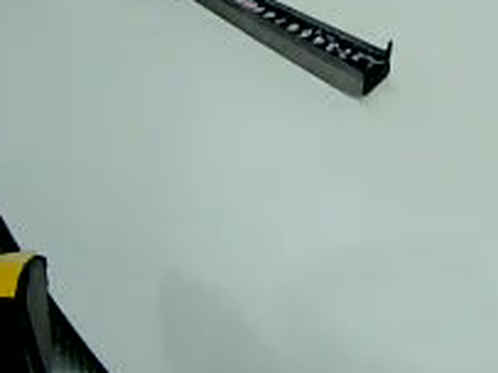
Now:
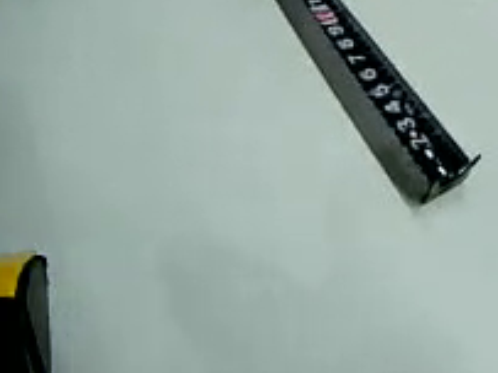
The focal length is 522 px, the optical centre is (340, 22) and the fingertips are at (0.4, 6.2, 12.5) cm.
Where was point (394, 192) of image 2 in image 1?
[340, 95]
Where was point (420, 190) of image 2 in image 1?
[360, 86]
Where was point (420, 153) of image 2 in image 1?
[351, 60]
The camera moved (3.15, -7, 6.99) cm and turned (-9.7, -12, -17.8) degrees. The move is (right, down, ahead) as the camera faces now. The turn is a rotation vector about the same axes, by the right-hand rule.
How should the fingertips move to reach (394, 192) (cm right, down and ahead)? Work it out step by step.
Same point in image 1: (340, 95)
Lens distortion: small
Without the rotation = (340, 95) rotated by (9.7, 12, 17.8) degrees = (440, 21)
Disparity in y = 21 - 192 = -171 px
Pixels from centre = 21 - 22 = -1 px
Depth = (focal length * move down - pixels from centre * move ahead) / disparity = (522 * (-7) - (-1) * 6.99) / (-171) = (-3654 - (-6.99)) / (-171) = -3647.01 / (-171) = 21.3 cm
Right of the camera ≈ 2.3 cm
Down from the camera ≈ 7.2 cm
Offset = (right, down, depth) - fingertips = (2.3, 7.2, 21.3) - (0.4, 6.2, 12.5) = (1.9, 1.0, 8.8) cm
Would closing now pinch that exact spot? no
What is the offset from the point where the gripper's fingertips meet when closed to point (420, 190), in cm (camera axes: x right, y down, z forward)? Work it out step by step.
Same point in image 1: (360, 86)
Lens distortion: small
Without the rotation = (360, 86) rotated by (9.7, 12, 17.8) degrees = (462, 19)
Disparity in y = 19 - 190 = -171 px
Pixels from centre = 19 - 22 = -3 px
Depth = (focal length * move down - pixels from centre * move ahead) / disparity = (522 * (-7) - (-3) * 6.99) / (-171) = (-3654 - (-20.97)) / (-171) = -3633.03 / (-171) = 21.2 cm
Right of the camera ≈ 3.4 cm
Down from the camera ≈ 7.1 cm
Offset = (right, down, depth) - fingertips = (3.4, 7.1, 21.2) - (0.4, 6.2, 12.5) = (3.0, 0.9, 8.7) cm
Would closing now pinch that exact spot? no
